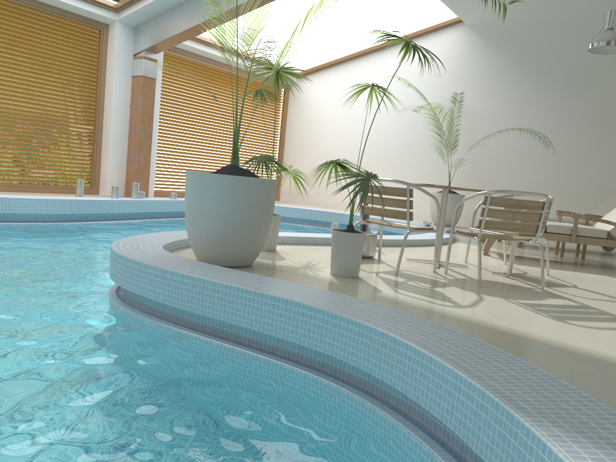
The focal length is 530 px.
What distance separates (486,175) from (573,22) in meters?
3.23

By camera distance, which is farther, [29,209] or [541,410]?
[29,209]

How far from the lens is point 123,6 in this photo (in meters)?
9.00

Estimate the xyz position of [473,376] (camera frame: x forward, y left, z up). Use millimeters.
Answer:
(1762, -545, -480)

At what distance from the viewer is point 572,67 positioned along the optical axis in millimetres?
10045

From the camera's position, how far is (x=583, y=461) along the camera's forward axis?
49.3 inches

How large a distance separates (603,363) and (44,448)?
2.22 m

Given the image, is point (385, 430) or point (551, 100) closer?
point (385, 430)

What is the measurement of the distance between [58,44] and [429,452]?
365 inches

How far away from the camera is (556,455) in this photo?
50.7 inches

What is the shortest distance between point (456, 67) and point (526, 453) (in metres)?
11.0

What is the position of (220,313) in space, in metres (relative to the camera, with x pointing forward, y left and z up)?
(2.87, 0.47, -0.45)

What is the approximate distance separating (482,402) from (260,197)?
2.31 metres

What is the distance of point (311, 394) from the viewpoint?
2331 mm

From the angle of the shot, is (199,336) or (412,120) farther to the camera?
(412,120)

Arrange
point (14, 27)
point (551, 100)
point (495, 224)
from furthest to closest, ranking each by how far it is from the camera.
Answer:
point (551, 100), point (14, 27), point (495, 224)

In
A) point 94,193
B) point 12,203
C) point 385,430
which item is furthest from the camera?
point 94,193

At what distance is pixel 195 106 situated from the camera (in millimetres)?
11603

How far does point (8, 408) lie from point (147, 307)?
144 cm

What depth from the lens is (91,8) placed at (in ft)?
28.9

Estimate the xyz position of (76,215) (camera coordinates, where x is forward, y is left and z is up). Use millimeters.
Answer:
(7545, 3272, 217)

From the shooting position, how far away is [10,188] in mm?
8345

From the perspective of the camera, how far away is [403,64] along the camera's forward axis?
1197cm
